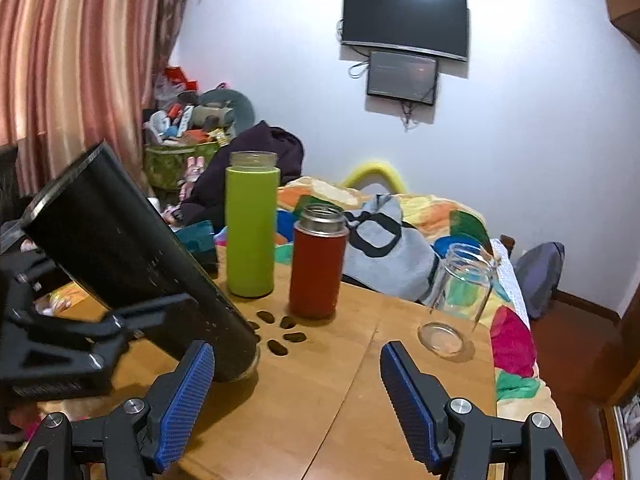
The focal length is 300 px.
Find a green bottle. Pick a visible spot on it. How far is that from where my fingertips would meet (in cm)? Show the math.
Where the fingertips would meet: pixel (296, 354), depth ≈ 12.9 cm
Green bottle: pixel (253, 173), depth ≈ 31.3 cm
Ahead = object depth - fingertip depth = 31.3 - 12.9 = 18.4 cm
Right of the fingertips ≈ -4.6 cm
Down from the fingertips ≈ -14.6 cm
Straight-line distance = sqrt(ahead^2 + right^2 + down^2) = sqrt(18.4^2 + (-4.6)^2 + (-14.6)^2) = 23.9 cm
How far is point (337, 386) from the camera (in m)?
0.264
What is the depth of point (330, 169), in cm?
185.1
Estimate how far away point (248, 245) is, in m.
0.355
